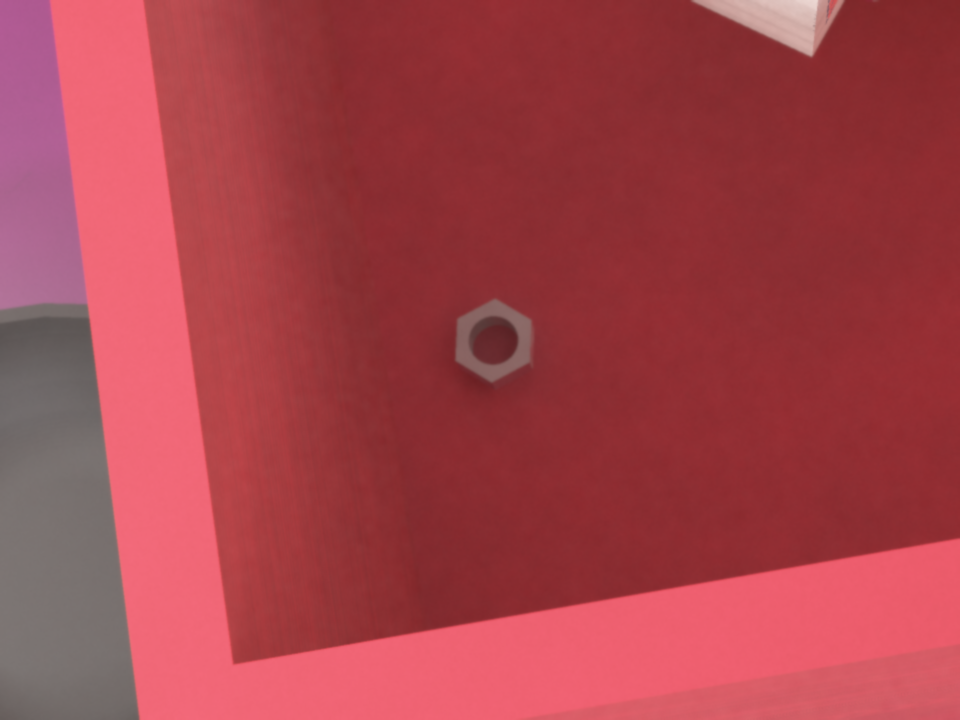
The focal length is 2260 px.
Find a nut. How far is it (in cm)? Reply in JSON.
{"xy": [487, 319], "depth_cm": 49.1}
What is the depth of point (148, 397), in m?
0.275
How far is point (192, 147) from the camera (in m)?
0.303
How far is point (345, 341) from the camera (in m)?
0.431
